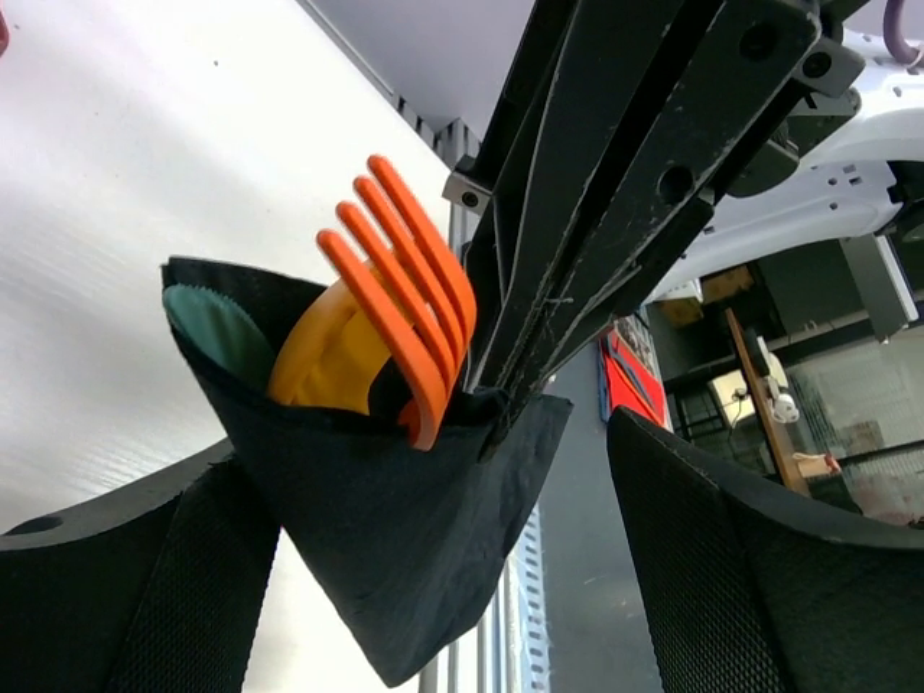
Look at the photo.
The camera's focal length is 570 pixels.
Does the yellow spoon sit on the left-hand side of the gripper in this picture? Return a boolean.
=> True
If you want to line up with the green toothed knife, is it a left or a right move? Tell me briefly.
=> For the green toothed knife, it's left.
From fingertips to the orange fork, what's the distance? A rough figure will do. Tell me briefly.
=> The fingertips are 8 centimetres from the orange fork.
